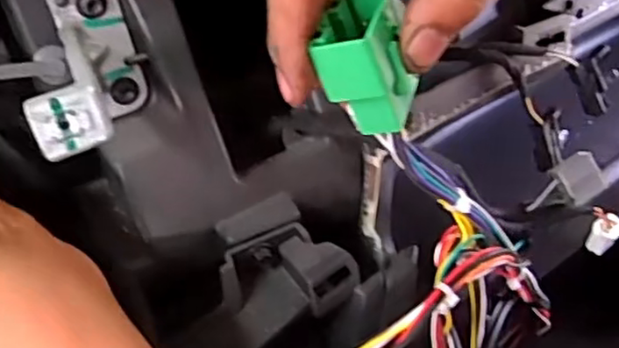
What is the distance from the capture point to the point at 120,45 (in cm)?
28.4

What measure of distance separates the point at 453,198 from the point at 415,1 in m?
0.09

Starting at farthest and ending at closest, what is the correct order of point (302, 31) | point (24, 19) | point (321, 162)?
point (321, 162) → point (24, 19) → point (302, 31)

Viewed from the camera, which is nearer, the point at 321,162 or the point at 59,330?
the point at 59,330

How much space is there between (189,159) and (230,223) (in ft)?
0.11

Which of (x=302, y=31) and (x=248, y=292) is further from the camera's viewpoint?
(x=248, y=292)

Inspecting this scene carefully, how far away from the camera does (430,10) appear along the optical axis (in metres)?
0.21

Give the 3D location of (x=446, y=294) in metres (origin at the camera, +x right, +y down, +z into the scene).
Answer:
(0.055, 0.048, 0.258)

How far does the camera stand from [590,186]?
0.33m

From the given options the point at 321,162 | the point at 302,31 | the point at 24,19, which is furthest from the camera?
the point at 321,162

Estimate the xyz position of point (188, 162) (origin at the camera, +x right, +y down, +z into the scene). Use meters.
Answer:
(-0.051, -0.005, 0.290)

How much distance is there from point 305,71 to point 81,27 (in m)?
0.11

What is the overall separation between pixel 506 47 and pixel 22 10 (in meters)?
0.21

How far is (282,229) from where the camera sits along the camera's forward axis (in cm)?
29.3

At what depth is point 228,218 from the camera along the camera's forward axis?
11.71 inches

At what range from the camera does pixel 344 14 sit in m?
0.23

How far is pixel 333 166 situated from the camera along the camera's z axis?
0.32m

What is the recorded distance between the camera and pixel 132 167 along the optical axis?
0.28m

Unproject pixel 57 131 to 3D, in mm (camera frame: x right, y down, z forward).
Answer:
(-83, -14, 227)

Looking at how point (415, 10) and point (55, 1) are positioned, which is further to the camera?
point (55, 1)

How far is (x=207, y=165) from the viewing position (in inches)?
11.57

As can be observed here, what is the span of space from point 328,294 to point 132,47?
13.3cm

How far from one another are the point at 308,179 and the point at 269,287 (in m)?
0.06
